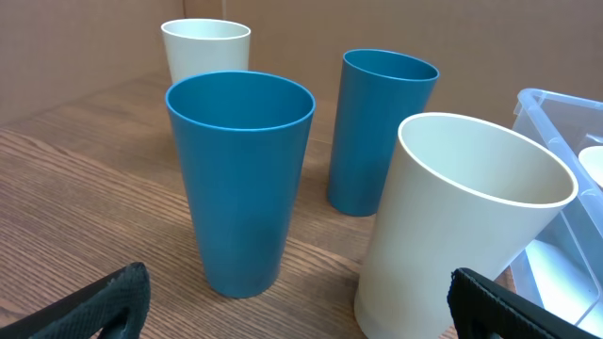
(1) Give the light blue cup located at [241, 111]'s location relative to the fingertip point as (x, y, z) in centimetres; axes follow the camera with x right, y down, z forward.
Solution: [-4.6, -7.9, 14.2]
